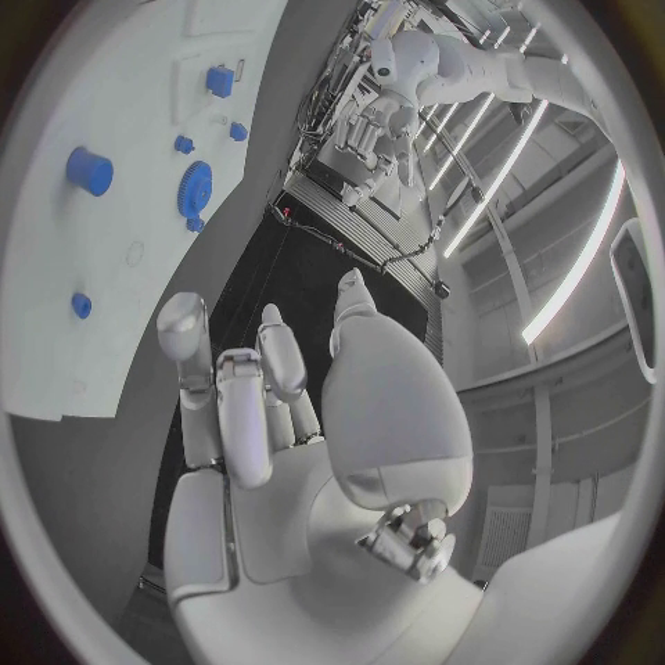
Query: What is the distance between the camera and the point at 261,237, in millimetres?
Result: 901
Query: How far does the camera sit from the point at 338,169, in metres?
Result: 0.554
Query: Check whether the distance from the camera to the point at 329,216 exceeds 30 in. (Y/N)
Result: Y
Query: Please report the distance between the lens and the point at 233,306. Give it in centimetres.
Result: 80.5
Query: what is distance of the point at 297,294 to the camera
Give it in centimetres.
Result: 95.8
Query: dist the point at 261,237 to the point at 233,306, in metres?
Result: 0.332
